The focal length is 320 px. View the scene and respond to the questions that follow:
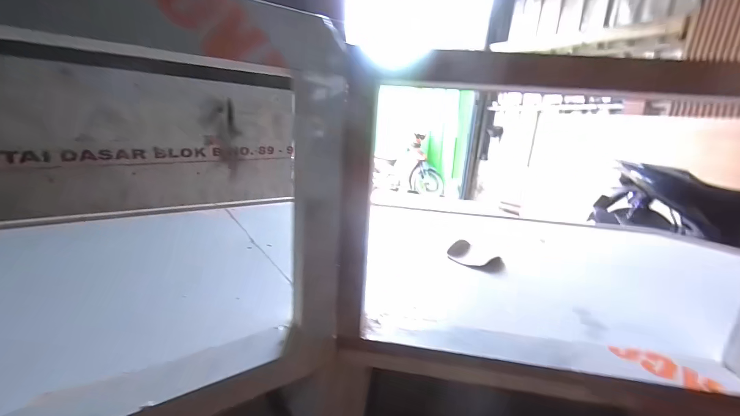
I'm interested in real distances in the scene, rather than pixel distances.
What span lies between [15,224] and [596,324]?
976mm

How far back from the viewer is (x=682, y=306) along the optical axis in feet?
1.339

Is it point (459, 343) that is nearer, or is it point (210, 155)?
point (459, 343)

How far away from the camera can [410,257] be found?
55.8 cm

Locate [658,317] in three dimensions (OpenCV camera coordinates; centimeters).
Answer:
(36.9, 14.0, 40.9)

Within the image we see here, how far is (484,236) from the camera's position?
69.8 cm

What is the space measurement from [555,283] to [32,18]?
0.817 metres

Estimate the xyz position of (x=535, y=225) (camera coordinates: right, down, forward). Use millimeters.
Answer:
(418, 45, 804)

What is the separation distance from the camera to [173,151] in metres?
2.123

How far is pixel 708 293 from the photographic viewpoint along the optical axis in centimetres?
43.5

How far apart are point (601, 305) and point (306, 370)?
40.1cm

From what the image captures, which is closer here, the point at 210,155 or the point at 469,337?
the point at 469,337

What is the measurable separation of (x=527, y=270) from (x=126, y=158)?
2.361 meters

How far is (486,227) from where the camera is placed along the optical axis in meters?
0.770

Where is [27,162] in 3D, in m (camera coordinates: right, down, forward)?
(-1.950, -0.259, 1.820)

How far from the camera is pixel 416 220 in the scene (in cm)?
77.9

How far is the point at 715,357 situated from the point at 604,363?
0.142 meters

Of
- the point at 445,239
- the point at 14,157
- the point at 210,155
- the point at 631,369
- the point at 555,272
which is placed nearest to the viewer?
the point at 631,369

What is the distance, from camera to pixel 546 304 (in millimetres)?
448

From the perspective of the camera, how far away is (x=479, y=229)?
2.496ft

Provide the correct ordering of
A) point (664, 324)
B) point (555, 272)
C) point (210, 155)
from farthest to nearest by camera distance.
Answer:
point (210, 155)
point (555, 272)
point (664, 324)

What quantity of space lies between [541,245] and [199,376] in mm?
656

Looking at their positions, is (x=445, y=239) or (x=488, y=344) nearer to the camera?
(x=488, y=344)
